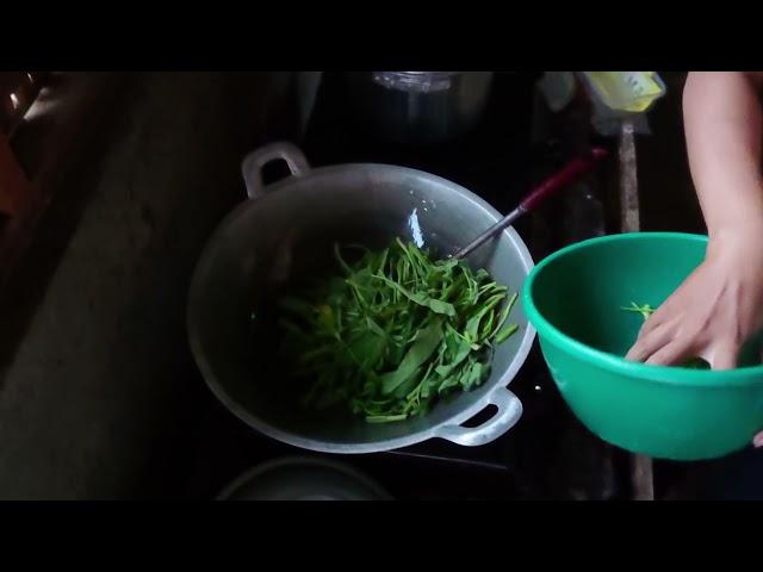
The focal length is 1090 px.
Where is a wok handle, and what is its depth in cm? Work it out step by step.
Location: (489, 426)
Edge pixels: (451, 441), (521, 402)
Size in the image = sqrt((521 - 451)^2 + (441 - 402)^2) = 80 px
Actual size ≈ 7.7 cm
Distance from the camera = focal length * actual size / size in the image = 1090 * 7.7 / 80 = 104.9 cm
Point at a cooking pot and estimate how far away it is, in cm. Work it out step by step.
Location: (302, 250)
Edge pixels: (194, 274), (526, 319)
Size in the image = sqrt((526 - 194)^2 + (319 - 274)^2) = 335 px
Actual size ≈ 37.1 cm
Distance from the camera = focal length * actual size / size in the image = 1090 * 37.1 / 335 = 120.7 cm
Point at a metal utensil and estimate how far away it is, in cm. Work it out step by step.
Location: (539, 196)
Edge pixels: (454, 257), (603, 149)
Size in the image = sqrt((603 - 454)^2 + (257 - 149)^2) = 184 px
Actual size ≈ 20.9 cm
Distance from the camera = focal length * actual size / size in the image = 1090 * 20.9 / 184 = 123.8 cm
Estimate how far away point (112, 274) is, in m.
1.101
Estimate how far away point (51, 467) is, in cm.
101.6
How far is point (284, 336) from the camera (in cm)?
124.0
